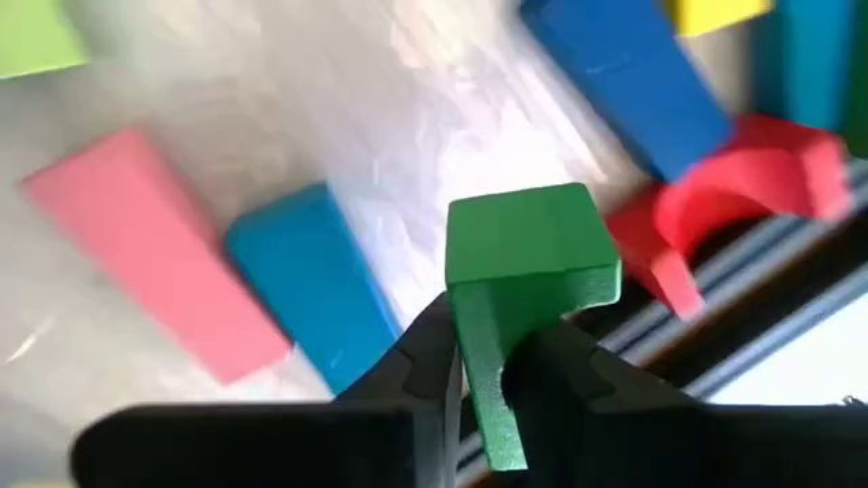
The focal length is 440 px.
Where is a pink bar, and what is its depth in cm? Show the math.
Pixel: (155, 251)
Endpoints: (75, 155), (280, 360)
Size in the image = √((280 - 75)² + (360 - 155)²) = 290 px
Physical size ≈ 7.3 cm
Depth = focal length · physical size / size in the image = 440 · 7.3 / 290 = 11.1 cm
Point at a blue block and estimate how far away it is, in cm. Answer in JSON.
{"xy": [315, 298], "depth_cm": 12.6}
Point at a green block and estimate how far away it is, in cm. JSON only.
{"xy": [522, 277], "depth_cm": 7.4}
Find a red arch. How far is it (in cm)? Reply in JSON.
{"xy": [734, 190], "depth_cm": 14.0}
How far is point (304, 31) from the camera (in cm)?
10.7
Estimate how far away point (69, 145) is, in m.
0.11
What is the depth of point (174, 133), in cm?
11.1
